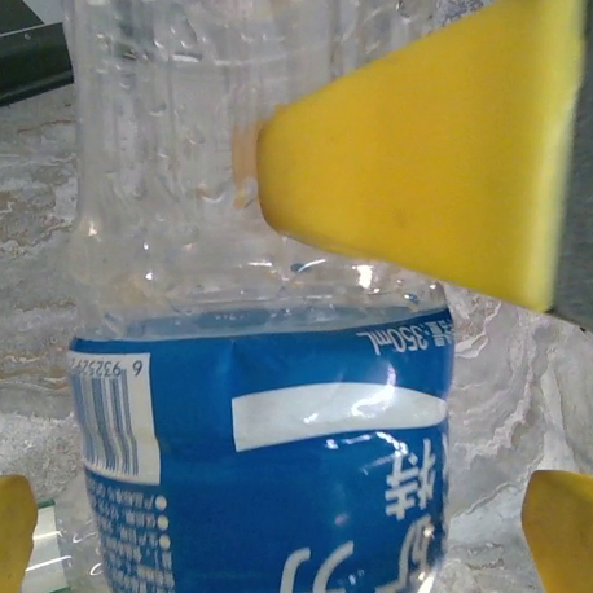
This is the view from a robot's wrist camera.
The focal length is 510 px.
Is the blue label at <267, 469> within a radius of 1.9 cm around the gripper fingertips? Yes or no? no
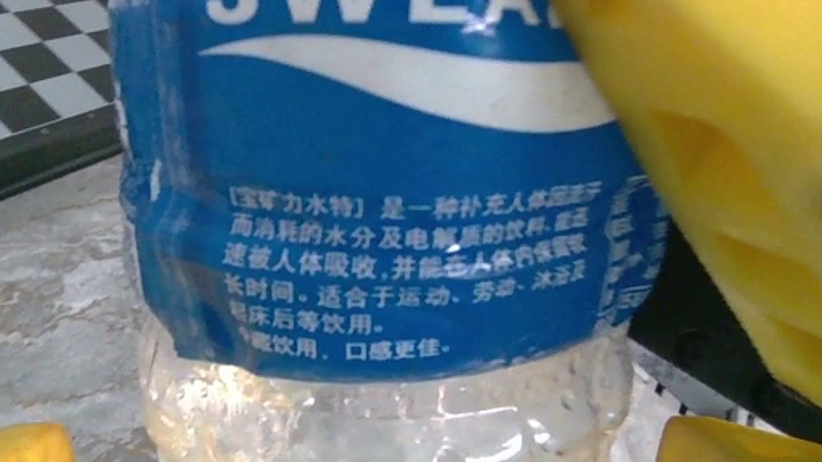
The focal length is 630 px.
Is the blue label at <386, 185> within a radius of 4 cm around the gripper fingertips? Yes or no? no
